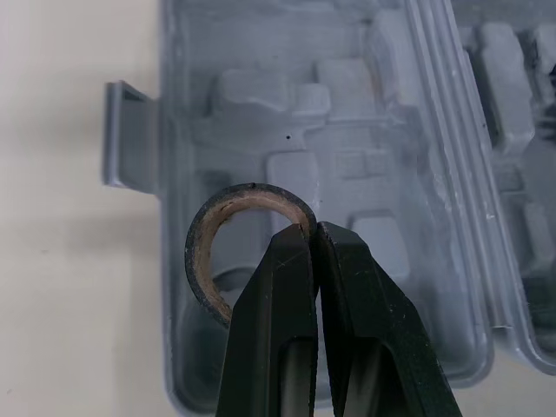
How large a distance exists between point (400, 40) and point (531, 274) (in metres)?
0.120

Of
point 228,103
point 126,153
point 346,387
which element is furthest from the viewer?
point 228,103

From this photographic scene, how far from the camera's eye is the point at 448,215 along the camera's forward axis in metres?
0.140

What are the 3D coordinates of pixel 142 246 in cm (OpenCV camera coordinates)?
(-5.5, 1.6, 13.7)

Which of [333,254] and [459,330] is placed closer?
[333,254]

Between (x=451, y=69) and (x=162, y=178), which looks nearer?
(x=162, y=178)

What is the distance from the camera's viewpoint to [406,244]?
142 millimetres

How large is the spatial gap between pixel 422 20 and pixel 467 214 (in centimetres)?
9.4

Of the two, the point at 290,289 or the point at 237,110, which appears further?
the point at 237,110

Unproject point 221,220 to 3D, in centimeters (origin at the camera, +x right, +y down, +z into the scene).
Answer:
(-1.7, 0.4, 9.9)

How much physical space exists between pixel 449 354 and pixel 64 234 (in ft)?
0.517

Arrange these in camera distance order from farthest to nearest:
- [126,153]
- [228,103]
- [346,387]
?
[228,103]
[126,153]
[346,387]

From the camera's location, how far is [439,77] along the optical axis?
0.152 metres

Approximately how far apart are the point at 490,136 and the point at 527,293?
0.231 feet

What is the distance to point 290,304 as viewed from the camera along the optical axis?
0.062m

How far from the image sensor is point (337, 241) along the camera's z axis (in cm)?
8.0

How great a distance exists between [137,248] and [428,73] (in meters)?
0.148

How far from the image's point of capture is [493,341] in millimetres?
130

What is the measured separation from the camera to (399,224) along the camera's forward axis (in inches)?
5.67

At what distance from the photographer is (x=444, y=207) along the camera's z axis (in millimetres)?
142

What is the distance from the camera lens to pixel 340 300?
6.5 cm

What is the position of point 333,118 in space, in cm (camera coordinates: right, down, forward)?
(2.5, -4.0, 15.5)
